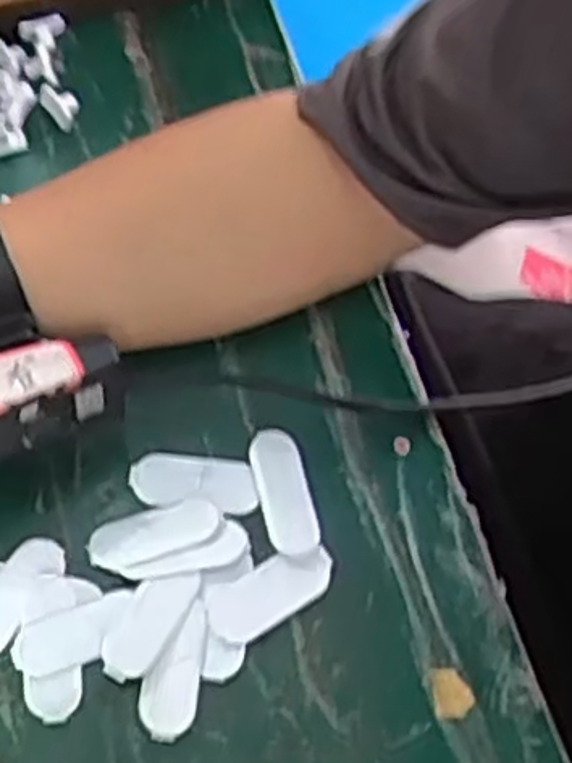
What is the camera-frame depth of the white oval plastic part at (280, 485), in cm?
37.8
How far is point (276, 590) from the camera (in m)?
0.362
